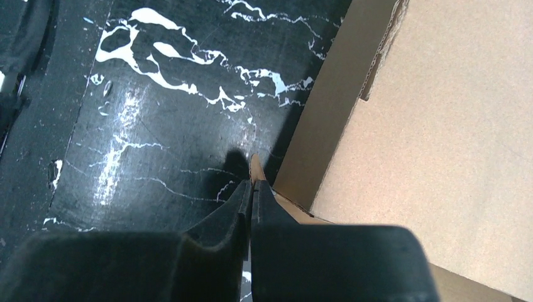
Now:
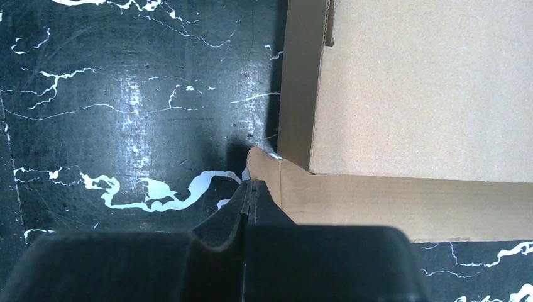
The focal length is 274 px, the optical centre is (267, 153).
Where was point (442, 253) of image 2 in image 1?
out of view
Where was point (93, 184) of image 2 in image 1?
hidden
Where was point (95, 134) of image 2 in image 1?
[138, 205]
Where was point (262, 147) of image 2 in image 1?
hidden
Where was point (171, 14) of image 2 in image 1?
[249, 120]
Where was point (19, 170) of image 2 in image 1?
[51, 219]
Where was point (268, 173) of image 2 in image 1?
hidden
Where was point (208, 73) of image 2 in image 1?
hidden
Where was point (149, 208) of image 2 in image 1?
hidden
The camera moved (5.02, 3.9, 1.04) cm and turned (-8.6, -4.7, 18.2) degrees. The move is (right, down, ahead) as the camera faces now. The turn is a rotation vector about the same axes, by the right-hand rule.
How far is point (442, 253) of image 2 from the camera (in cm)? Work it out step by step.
Match in image 1: out of view, so can't triangulate
Depth by eye ~ 24.0 cm
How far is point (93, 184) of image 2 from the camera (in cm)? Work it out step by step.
Match in image 1: hidden, so can't triangulate
Depth by eye ~ 16.9 cm
